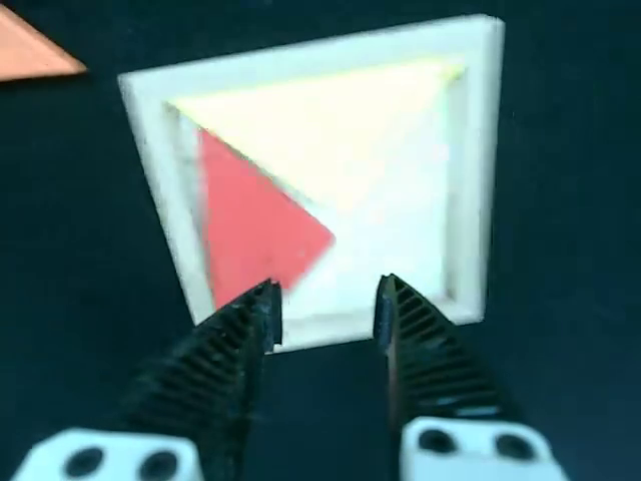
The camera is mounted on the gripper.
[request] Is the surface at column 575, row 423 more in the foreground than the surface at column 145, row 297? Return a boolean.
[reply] False
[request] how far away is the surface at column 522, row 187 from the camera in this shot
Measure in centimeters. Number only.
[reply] 18.4
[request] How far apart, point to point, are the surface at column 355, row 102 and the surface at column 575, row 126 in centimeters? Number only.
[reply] 8.7
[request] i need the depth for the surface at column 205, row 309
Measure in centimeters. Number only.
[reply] 19.6
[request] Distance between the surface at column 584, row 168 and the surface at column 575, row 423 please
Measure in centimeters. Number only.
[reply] 15.1
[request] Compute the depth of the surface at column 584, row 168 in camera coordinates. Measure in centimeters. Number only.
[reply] 18.3
